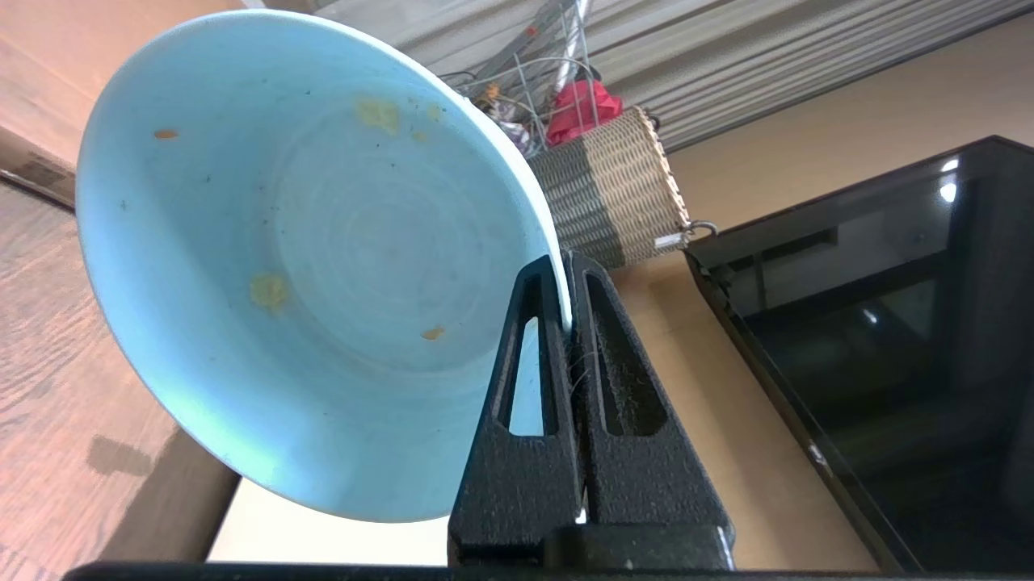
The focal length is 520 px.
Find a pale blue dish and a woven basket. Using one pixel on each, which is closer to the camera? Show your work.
Pale blue dish: pixel (313, 212), depth ≈ 15.9 cm
Woven basket: pixel (623, 223), depth ≈ 97.5 cm
Compare the depths: 15.9 < 97.5
Closer to the camera: pale blue dish
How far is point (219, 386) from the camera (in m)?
0.159
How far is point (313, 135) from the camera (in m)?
0.143
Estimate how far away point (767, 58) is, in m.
1.630
